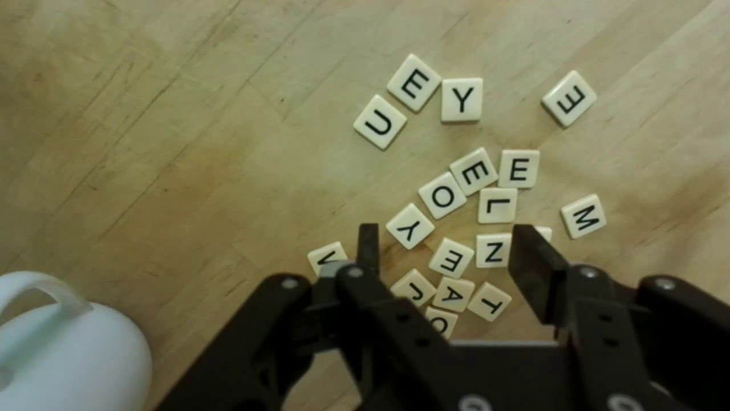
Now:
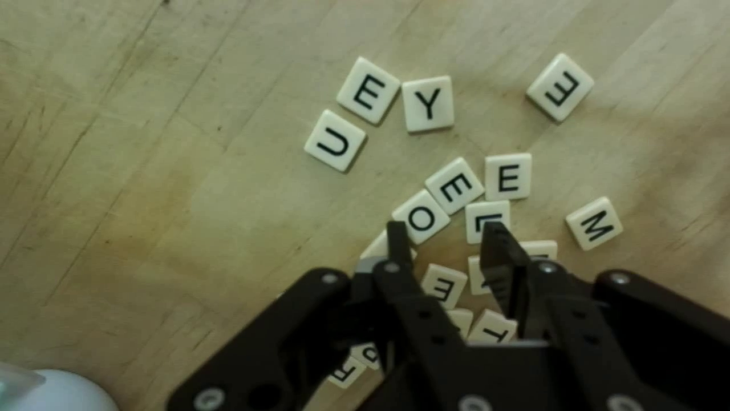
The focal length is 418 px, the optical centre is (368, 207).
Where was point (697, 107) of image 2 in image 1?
[675, 127]
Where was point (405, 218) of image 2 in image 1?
[429, 194]
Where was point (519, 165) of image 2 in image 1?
[529, 160]
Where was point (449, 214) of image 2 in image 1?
[466, 196]
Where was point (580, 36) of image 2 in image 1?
[589, 58]
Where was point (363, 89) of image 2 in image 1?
[410, 80]
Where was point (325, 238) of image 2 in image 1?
[358, 206]
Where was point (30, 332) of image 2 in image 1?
[79, 266]
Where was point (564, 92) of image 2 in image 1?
[573, 103]
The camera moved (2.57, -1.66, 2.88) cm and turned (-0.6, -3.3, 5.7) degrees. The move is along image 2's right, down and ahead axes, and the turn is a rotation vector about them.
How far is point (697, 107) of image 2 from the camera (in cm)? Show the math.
Same point in image 1: (675, 127)
Lens distortion: small
Corrected for the turn = (675, 127) rotated by (0.6, 3.3, -5.7) degrees = (704, 86)
Parallax in y = 86 - 107 = -21 px
Pixels from centre = 86 - 207 = -121 px
Depth = (focal length · move down - pixels from centre · move ahead) / parallax = (418 · (-1.66) - (-121) · 2.88) / (-21) = (-693.88 - (-348.48)) / (-21) = -345.4 / (-21) = 16.4 cm
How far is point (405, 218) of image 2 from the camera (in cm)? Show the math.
Same point in image 1: (429, 194)
Lens distortion: small
Corrected for the turn = (429, 194) rotated by (0.6, 3.3, -5.7) degrees = (452, 182)
Parallax in x = 452 - 405 = 47 px
Pixels from centre = 452 - 368 = 84 px
Depth = (focal length · move right - pixels from centre · move ahead) / parallax = (418 · 2.57 - 84 · 2.88) / 47 = (1074.26 - 241.92) / 47 = 832.34 / 47 = 17.7 cm
